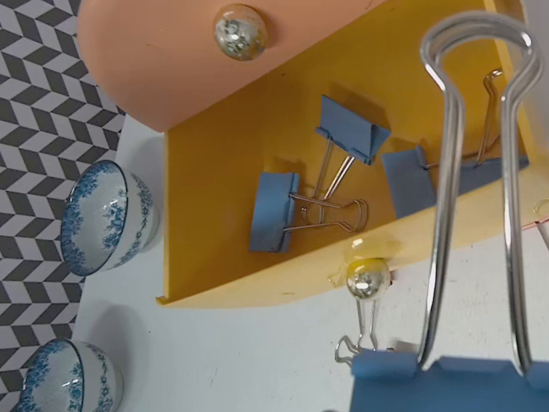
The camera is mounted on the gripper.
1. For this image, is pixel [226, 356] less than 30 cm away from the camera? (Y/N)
N
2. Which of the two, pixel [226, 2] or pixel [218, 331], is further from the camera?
pixel [218, 331]
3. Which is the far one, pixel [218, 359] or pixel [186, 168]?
pixel [218, 359]
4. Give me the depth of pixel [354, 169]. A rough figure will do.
30 cm
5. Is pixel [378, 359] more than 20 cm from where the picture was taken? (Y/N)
N
